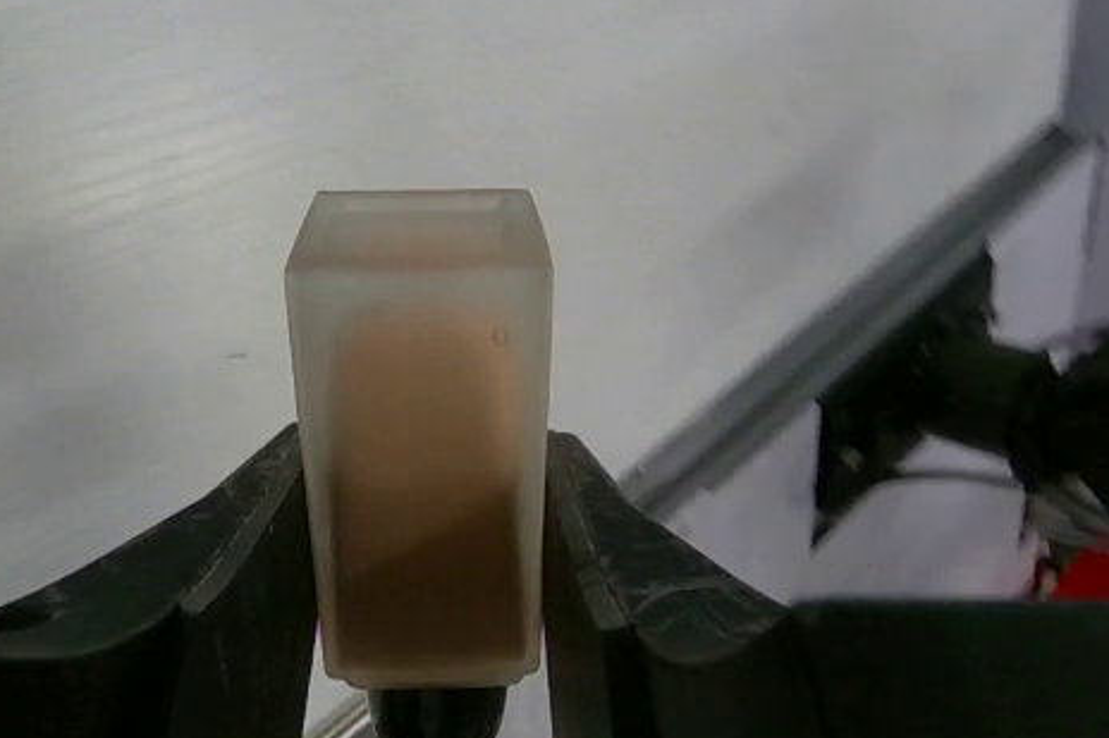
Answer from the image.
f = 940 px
width across the tan bottle (centimeters) ... 3.1
the tan bottle longest dimension (centimeters) ... 7.2
